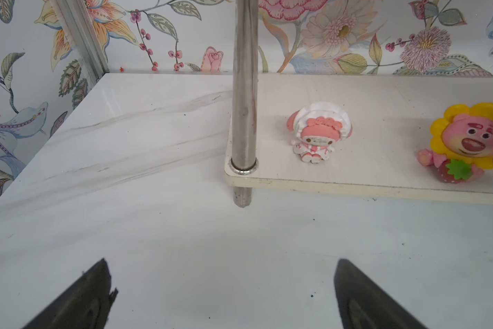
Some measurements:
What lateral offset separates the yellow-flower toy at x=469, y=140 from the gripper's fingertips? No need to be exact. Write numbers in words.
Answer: Right by twenty-one centimetres.
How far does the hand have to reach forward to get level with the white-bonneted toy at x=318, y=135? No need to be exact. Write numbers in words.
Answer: Thirteen centimetres.
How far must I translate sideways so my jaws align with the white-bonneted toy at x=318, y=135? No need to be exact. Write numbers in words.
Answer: Right by nine centimetres.
